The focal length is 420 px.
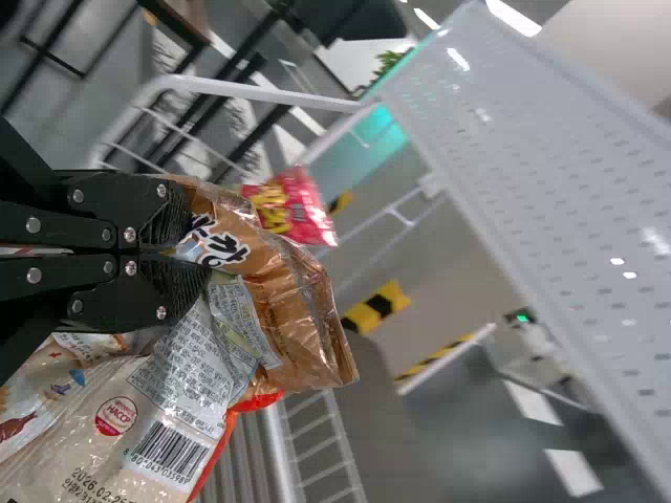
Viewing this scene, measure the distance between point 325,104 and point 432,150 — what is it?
7.92 inches

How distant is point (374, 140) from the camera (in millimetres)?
2121

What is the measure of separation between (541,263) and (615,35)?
1615 mm

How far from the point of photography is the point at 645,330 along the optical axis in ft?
1.069

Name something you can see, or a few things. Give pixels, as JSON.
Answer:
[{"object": "crumpled bag", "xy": [288, 314]}]

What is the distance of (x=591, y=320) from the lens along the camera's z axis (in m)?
0.351

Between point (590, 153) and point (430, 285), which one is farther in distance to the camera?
point (430, 285)

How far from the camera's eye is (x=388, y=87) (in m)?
0.633

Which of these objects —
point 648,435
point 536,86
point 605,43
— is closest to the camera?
point 648,435

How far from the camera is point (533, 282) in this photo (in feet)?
1.287

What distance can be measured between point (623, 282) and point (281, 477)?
414 mm

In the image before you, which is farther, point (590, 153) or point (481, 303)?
point (481, 303)

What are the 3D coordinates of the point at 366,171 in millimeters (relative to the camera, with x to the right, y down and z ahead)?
(134, -398, 2115)

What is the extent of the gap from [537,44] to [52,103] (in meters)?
2.275

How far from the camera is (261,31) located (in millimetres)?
1713

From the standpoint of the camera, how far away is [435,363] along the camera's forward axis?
237.4cm

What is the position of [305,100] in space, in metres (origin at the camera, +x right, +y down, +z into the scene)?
(-0.052, -0.225, 0.620)

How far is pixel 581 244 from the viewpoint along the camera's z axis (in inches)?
14.94
